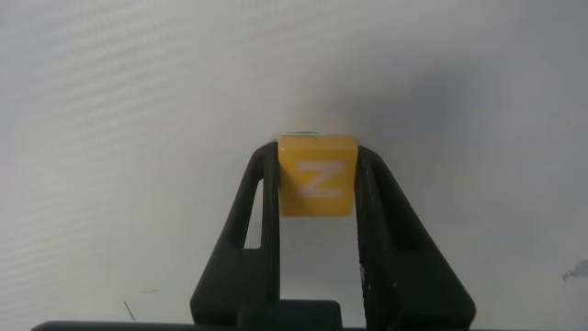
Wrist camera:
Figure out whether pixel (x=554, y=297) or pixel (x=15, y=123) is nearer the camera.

pixel (x=15, y=123)

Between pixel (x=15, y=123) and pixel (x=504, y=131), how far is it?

193 millimeters

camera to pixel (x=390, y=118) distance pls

118 millimeters

